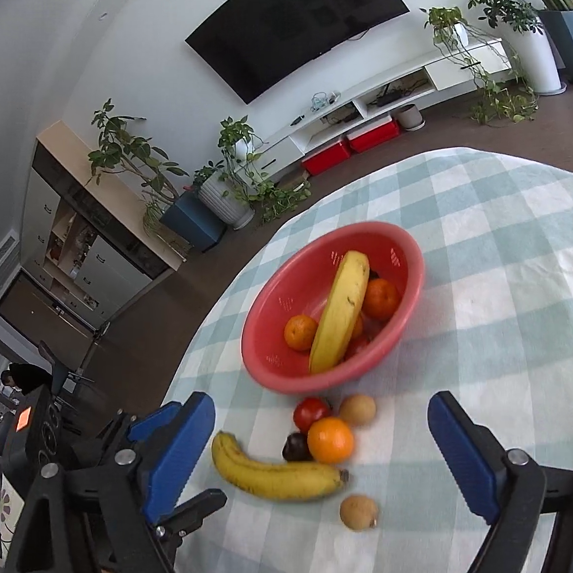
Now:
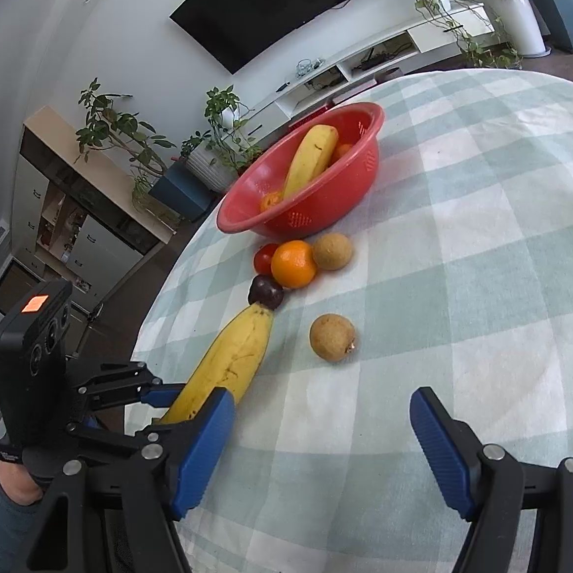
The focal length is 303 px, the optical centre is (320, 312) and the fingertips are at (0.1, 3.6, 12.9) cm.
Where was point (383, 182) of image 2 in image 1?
[412, 332]
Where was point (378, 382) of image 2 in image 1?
[393, 550]
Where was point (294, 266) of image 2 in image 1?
[331, 445]
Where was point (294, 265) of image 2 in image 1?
[331, 444]
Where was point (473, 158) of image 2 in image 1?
[507, 321]
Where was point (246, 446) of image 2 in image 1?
[282, 570]
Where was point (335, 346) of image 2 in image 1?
[361, 524]
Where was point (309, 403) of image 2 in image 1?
[336, 552]
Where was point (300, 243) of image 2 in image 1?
[336, 421]
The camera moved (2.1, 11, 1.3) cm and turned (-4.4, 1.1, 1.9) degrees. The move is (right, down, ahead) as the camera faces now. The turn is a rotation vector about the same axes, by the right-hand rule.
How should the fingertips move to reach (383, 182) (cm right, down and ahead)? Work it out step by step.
Same point in image 1: (412, 332)
Lens distortion: too large to triangulate
Depth by eye ≈ 24.6 cm
Right of the camera ≈ 5.6 cm
Down from the camera ≈ -11.6 cm
From the fingertips = (right, down, depth) - fingertips = (5.6, -11.6, 24.6) - (0.1, 3.6, 12.9) = (5.5, -15.2, 11.7) cm
Is that point where the fingertips would close? no
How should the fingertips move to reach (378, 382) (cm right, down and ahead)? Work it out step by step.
Same point in image 1: (393, 550)
Lens distortion: too large to triangulate
Depth by eye ≈ 15.4 cm
Right of the camera ≈ 3.0 cm
Down from the camera ≈ 3.7 cm
From the fingertips = (right, down, depth) - fingertips = (3.0, 3.7, 15.4) - (0.1, 3.6, 12.9) = (2.9, 0.1, 2.5) cm
Is that point where the fingertips would close? no
